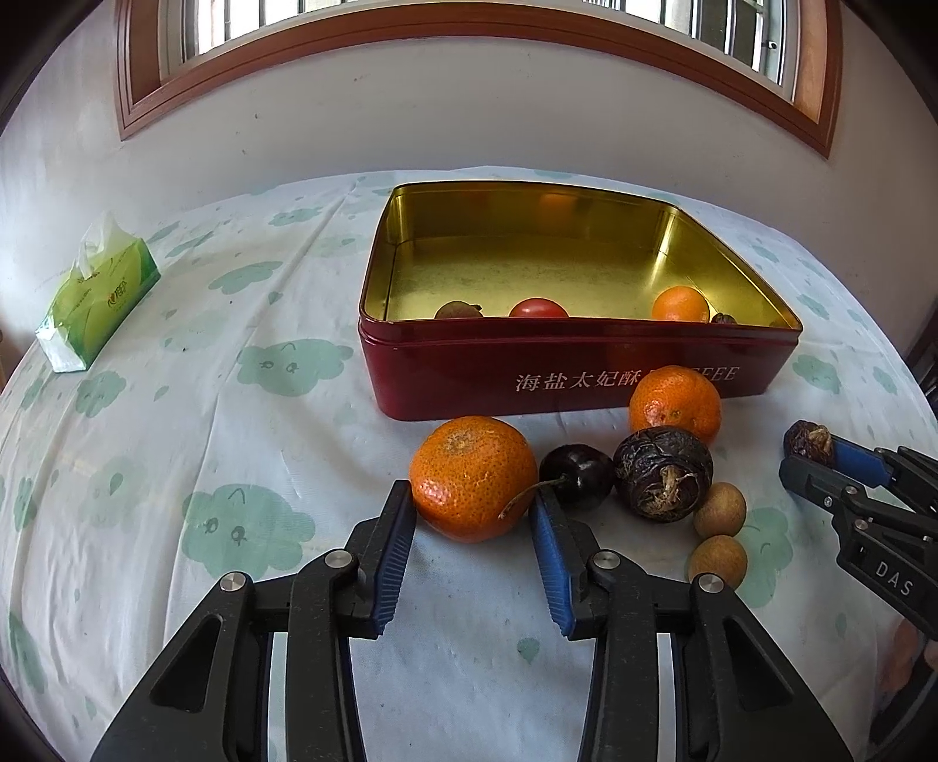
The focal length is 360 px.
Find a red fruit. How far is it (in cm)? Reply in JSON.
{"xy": [529, 308], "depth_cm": 16.5}
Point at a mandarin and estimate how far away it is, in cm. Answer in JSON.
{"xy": [473, 464], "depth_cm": 10.4}
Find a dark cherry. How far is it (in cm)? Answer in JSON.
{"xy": [581, 472], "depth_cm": 11.6}
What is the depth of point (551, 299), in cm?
21.7
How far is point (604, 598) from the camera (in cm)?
6.7
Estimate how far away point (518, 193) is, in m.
0.243
